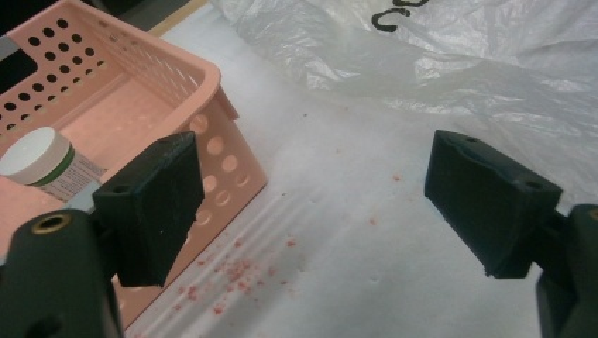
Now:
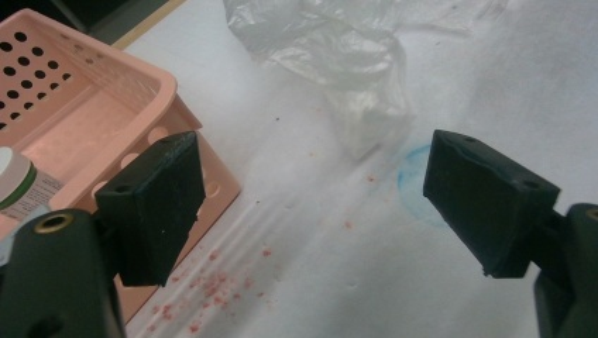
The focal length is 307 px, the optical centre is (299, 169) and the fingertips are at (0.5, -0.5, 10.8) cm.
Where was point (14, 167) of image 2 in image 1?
[55, 146]
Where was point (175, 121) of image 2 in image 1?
[215, 111]
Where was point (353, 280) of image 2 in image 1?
[375, 275]
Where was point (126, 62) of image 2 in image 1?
[166, 50]
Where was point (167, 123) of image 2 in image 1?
[208, 112]
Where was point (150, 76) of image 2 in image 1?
[192, 65]
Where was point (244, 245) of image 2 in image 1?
[269, 235]
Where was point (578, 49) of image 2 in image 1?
out of view
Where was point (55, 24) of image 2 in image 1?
[96, 12]
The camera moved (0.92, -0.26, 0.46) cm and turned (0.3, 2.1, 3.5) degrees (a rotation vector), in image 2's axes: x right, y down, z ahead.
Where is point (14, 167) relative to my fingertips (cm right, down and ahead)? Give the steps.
In image 1: (55, 146)
Lens distortion: small
With the camera's turn undone = (55, 146) rotated by (-0.3, -2.1, -3.5) degrees = (35, 163)
Disparity in x = 35 − 14 = 21 px
Pixels from centre = 35 − 299 = -264 px
Depth = (focal length × move right − pixels from centre × move ahead) ÷ disparity = (307 × 0.92 − (-264) × 0.46) ÷ 21 = (282.44 − (-121.44)) ÷ 21 = 403.88 ÷ 21 = 19.2 cm
Right of the camera ≈ -18.0 cm
Down from the camera ≈ -0.2 cm
Offset = (right, down, depth) − fingertips = (-18.0, -0.2, 19.2) − (0.5, -0.5, 10.8) = (-18.5, 0.3, 8.4) cm
Between the fingers? no
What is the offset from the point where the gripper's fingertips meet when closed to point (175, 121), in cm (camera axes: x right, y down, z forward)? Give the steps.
In image 1: (215, 111)
Lens distortion: small
With the camera's turn undone = (215, 111) rotated by (-0.3, -2.1, -3.5) degrees = (199, 118)
Disparity in x = 199 − 175 = 24 px
Pixels from centre = 199 − 299 = -100 px
Depth = (focal length × move right − pixels from centre × move ahead) ÷ disparity = (307 × 0.92 − (-100) × 0.46) ÷ 24 = (282.44 − (-46)) ÷ 24 = 328.44 ÷ 24 = 13.7 cm
Right of the camera = (x − centre x) × depth ÷ focal length = (175 − 299) × 13.7 ÷ 307 = -5.5 cm
Down from the camera = (y − centre y) × depth ÷ focal length = (121 − 169) × 13.7 ÷ 307 = -2.1 cm
Offset = (right, down, depth) − fingertips = (-5.5, -2.1, 13.7) − (0.5, -0.5, 10.8) = (-6.0, -1.6, 2.9) cm
Between the fingers? no
